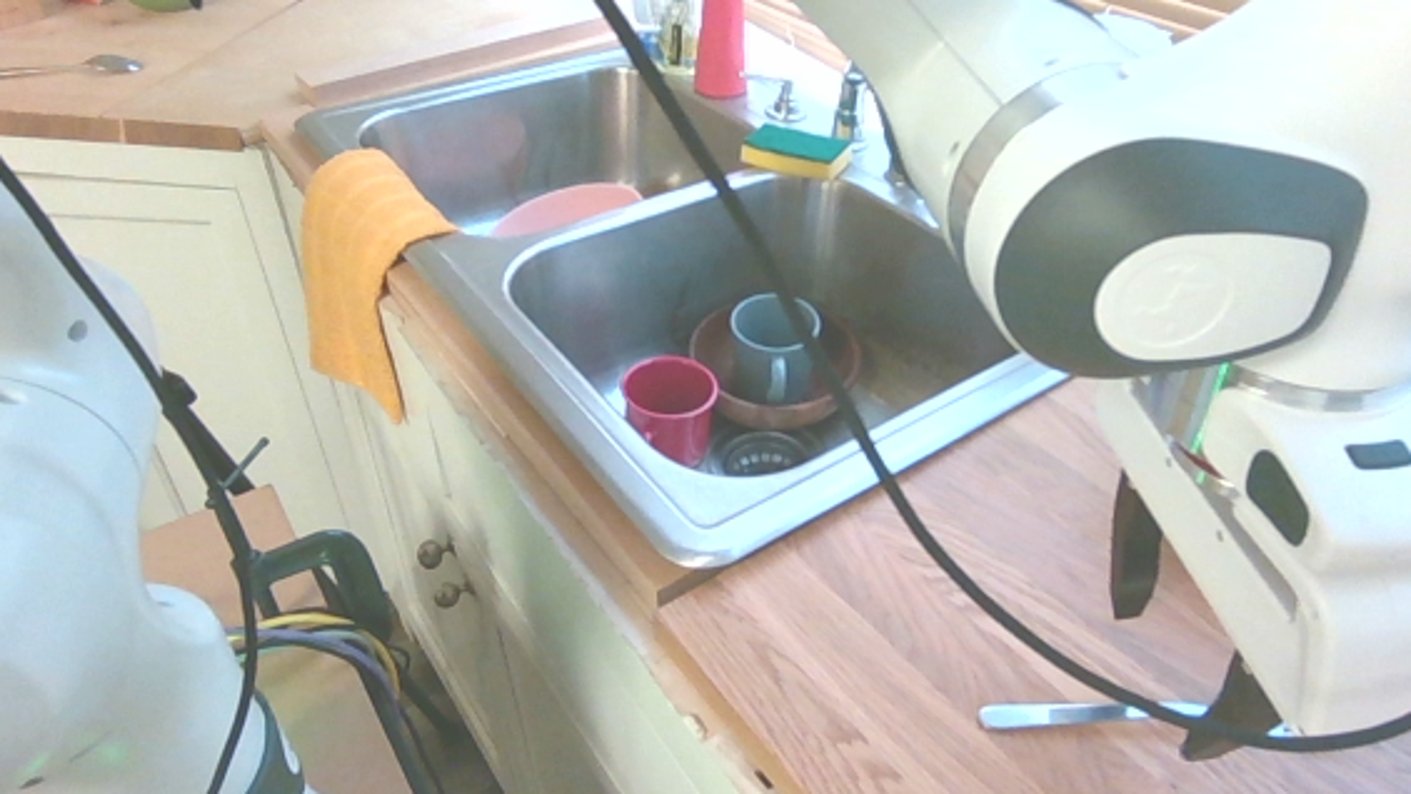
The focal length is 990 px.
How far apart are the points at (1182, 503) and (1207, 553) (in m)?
0.025
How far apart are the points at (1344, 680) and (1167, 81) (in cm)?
21.2
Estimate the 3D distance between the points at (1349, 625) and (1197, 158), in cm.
17.1
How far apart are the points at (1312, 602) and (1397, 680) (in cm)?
4.0
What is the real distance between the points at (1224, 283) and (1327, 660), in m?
0.146
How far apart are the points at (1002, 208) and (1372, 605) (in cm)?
18.4
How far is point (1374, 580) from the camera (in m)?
0.329
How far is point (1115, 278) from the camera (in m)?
0.286
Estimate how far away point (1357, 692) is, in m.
0.338
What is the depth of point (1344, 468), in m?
0.330
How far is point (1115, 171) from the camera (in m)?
0.279
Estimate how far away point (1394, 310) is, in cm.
31.9
